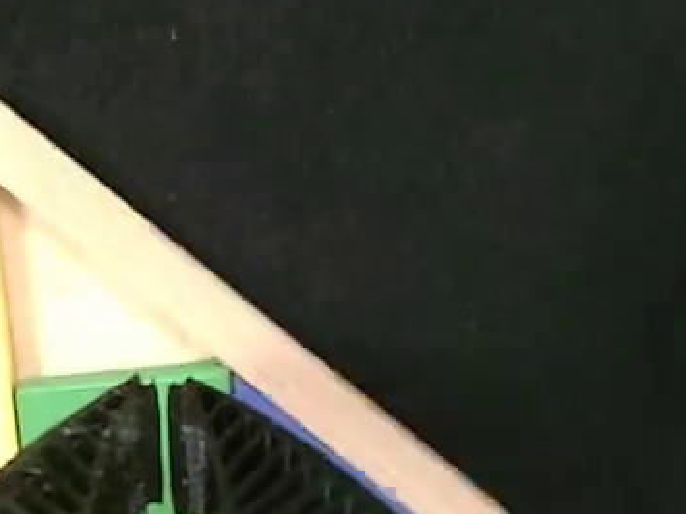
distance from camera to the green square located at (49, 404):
14.4 cm.
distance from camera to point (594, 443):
17.6 cm.
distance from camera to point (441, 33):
16.2 cm.
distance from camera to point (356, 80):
15.9 cm.
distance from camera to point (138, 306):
15.1 cm.
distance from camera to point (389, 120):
16.1 cm.
